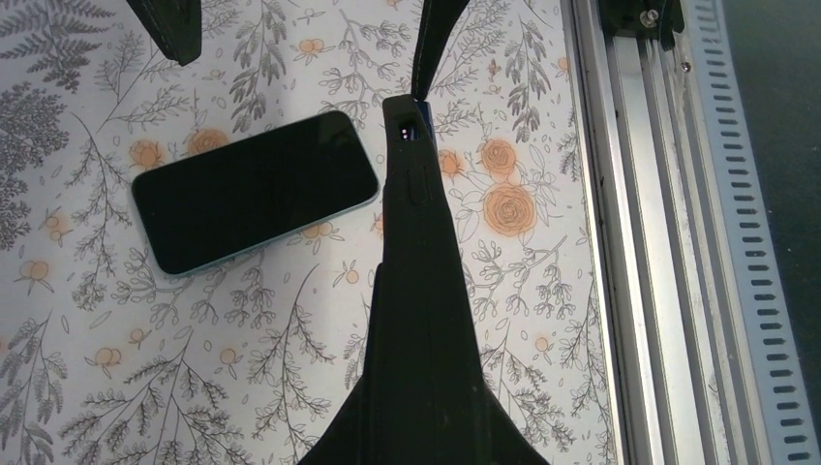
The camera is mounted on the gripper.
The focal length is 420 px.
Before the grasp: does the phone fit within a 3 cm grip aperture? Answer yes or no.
No.
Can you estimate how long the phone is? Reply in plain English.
Estimated 14.7 cm.
